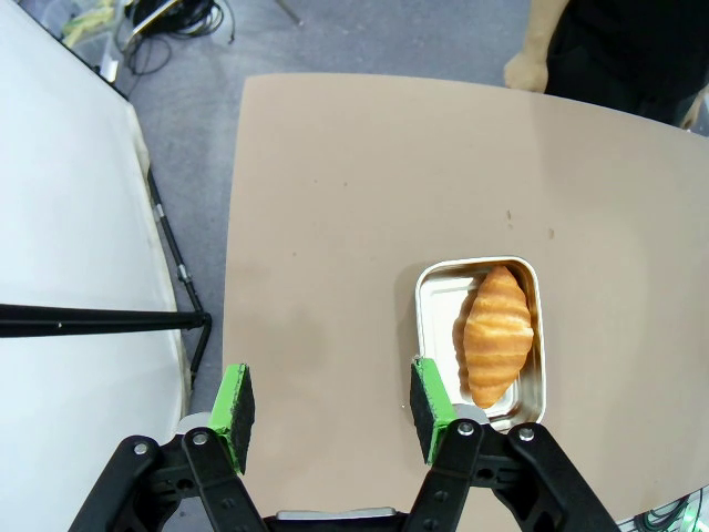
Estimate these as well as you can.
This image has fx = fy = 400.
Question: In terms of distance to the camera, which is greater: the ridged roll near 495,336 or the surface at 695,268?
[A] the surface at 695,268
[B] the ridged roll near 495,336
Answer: A

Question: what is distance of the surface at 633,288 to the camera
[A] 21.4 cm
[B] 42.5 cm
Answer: B

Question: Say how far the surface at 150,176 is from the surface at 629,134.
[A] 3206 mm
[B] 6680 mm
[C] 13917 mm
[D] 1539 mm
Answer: D

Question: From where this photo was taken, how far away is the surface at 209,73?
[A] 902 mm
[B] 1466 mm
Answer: B

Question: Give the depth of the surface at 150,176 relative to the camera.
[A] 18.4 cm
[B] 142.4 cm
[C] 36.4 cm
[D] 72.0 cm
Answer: B

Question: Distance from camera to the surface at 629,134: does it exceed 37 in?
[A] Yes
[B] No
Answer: B

